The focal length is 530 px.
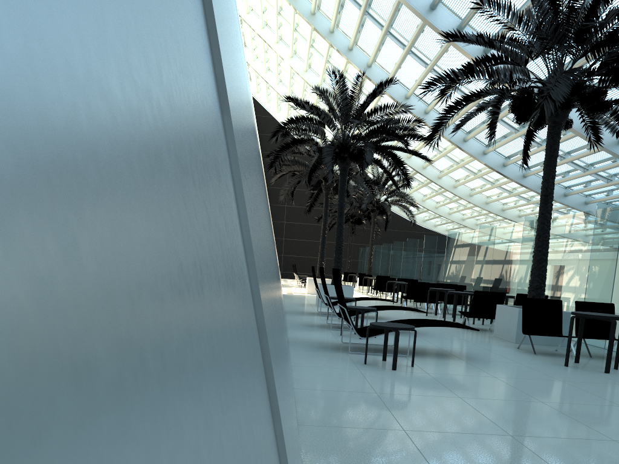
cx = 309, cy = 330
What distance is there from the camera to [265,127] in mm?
38626

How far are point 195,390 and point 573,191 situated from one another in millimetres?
23741

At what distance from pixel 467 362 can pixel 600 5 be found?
23.6ft

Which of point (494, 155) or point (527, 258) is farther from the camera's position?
point (494, 155)

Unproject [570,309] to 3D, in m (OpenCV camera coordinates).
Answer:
(5.47, -0.43, 11.06)

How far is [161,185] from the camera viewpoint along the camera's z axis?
0.38 metres

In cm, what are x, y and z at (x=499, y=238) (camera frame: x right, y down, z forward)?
(536, -257, 1485)

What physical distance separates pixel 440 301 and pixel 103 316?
58.0 ft

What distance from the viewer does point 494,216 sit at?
31560mm

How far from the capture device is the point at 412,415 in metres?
4.35

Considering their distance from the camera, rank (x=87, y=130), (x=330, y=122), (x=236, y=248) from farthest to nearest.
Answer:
(x=330, y=122), (x=236, y=248), (x=87, y=130)

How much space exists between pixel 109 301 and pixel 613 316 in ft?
26.5

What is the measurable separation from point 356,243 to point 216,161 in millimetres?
39865

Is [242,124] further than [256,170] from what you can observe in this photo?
No

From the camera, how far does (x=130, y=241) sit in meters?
0.28

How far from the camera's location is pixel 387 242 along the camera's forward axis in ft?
132

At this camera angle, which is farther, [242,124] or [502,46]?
[502,46]

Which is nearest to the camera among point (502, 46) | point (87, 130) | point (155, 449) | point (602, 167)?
point (87, 130)

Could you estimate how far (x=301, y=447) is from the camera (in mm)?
3411

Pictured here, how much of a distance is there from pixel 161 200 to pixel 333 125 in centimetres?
1503

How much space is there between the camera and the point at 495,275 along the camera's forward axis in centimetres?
1495

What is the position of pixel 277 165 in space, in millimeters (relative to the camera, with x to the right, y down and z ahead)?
(-899, -4583, 14649)

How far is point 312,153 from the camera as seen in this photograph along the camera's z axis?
69.7 ft
